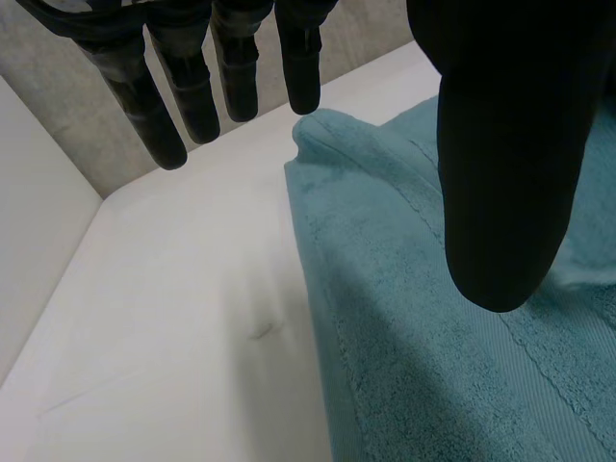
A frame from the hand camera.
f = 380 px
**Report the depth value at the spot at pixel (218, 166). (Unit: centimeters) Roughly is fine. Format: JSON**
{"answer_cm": 60}

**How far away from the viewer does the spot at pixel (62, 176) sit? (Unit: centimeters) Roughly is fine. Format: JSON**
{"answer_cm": 63}

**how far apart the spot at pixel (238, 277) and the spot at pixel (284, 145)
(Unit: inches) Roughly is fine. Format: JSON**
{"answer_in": 11}

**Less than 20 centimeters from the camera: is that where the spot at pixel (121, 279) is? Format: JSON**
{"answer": false}

